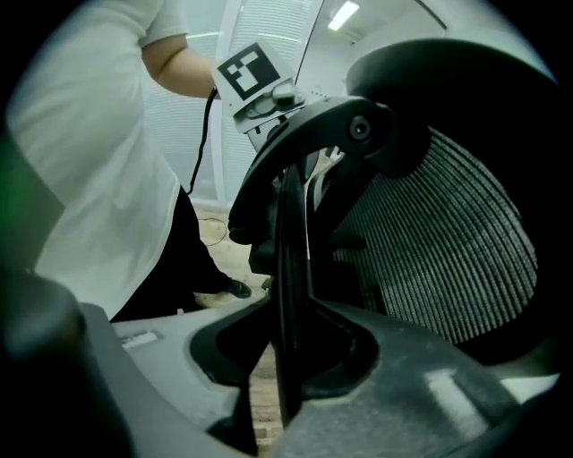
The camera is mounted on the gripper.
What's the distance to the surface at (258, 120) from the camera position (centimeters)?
15.6 cm
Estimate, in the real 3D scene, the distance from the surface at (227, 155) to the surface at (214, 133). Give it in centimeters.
21.4 cm
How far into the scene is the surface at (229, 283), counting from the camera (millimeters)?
973 mm
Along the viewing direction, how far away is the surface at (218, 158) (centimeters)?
101.7 cm
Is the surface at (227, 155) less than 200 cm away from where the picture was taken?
yes
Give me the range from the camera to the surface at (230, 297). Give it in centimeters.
100.2 cm
